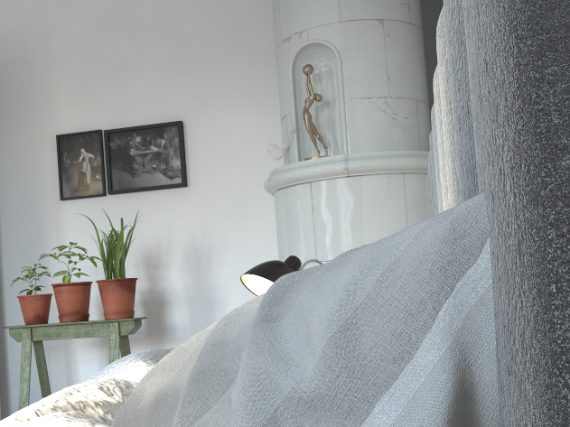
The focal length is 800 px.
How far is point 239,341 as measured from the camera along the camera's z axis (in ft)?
1.52

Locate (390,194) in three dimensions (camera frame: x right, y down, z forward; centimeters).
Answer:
(40, -7, 308)

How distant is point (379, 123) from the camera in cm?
316

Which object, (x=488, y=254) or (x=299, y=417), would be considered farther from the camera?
(x=299, y=417)

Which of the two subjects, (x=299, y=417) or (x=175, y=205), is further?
(x=175, y=205)

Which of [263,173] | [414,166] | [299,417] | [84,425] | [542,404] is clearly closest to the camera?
[542,404]

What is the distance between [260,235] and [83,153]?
40.3 inches

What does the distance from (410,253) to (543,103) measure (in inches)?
4.6

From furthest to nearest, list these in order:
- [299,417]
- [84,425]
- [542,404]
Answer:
[84,425]
[299,417]
[542,404]

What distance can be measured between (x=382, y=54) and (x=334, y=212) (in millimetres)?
651

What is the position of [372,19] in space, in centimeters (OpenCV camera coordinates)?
(34, -75, 320)

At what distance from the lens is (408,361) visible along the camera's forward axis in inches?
14.7

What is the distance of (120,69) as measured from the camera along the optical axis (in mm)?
4111

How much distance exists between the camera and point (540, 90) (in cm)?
28

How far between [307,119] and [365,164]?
0.32m

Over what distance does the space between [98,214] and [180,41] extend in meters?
0.97

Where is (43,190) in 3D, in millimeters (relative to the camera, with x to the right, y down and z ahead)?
(-1261, -124, 4126)

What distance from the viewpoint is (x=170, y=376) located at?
51cm

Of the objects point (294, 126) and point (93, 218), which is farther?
point (93, 218)

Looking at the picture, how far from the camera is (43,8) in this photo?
4.21 metres

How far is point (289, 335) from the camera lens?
0.42 metres

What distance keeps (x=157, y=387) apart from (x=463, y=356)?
0.70 feet

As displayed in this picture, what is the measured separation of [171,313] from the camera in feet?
13.0
